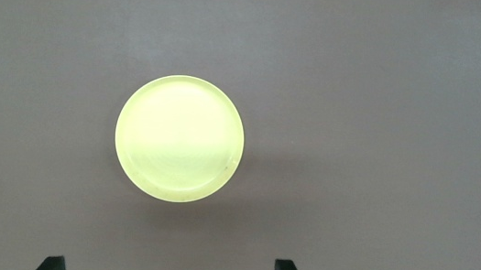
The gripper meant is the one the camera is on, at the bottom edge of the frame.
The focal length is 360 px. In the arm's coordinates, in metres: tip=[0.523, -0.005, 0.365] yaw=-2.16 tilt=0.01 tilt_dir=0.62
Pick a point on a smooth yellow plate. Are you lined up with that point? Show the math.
Smooth yellow plate: at (179, 134)
Going straight down, the gripper lands at: (188, 149)
Offset right in the image ≈ -0.013 m
Offset up in the image ≈ 0.024 m
Image right, in the arm's axes = (cos(yaw), sin(yaw)) = (cos(-2.16), sin(-2.16)) = (-0.556, -0.831)
Image up, in the arm's axes = (-sin(yaw), cos(yaw)) = (0.831, -0.556)
Move = offset right · image right + offset up · image up = -0.013 · (-0.556, -0.831) + 0.024 · (0.831, -0.556) = (0.027, -0.003) m
Target = tip + move = (0.523, -0.005) + (0.027, -0.003) = (0.550, -0.008) m
Distance to move = √(0.027² + (-0.003)²) = 0.027 m
Lined up (within 0.02 m)? 0.027 ≥ 0.02, so no
